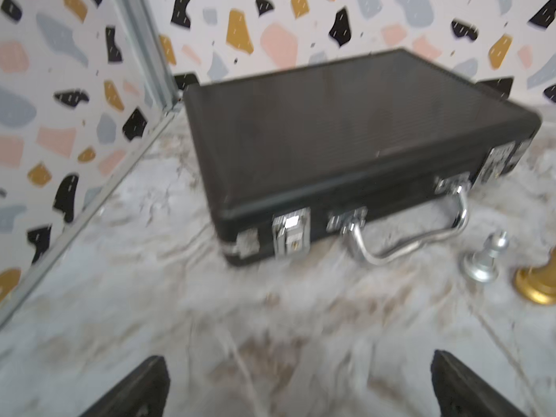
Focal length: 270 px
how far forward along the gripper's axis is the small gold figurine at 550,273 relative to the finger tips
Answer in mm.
82 mm
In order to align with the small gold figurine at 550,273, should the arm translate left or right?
right
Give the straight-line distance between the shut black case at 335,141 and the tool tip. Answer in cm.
16.0 cm
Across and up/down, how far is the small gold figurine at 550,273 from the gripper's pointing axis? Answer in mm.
170 mm to the right, 26 mm down
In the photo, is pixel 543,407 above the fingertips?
no
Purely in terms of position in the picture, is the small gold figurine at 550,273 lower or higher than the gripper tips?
higher
